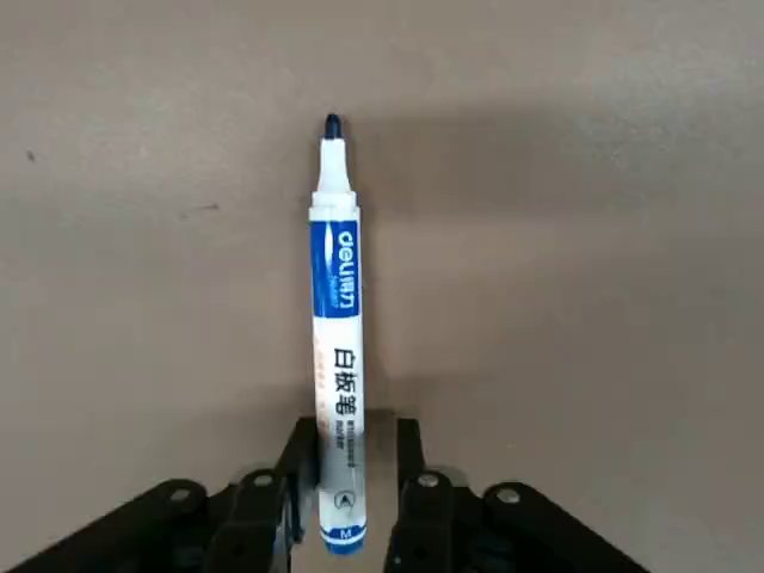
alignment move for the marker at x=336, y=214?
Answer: 0.5 cm to the left; 7.5 cm up
